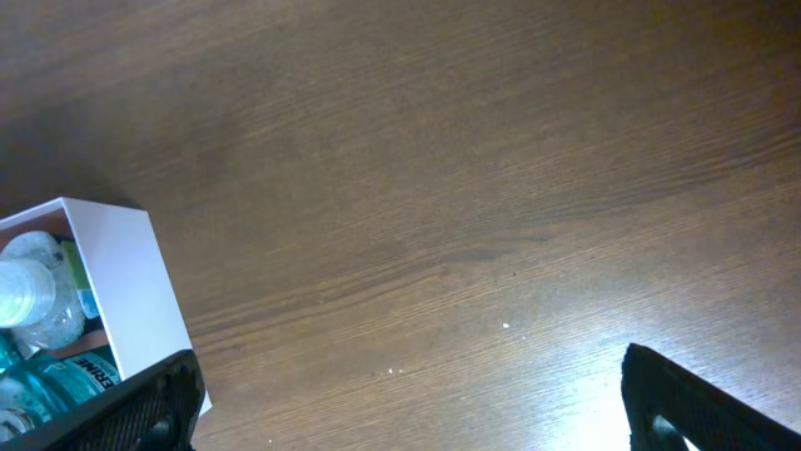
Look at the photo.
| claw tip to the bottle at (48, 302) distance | 279 millimetres |
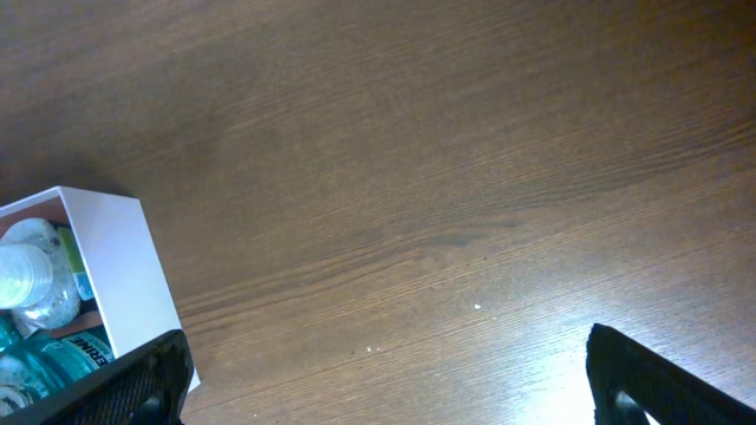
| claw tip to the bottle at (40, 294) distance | 279 millimetres |
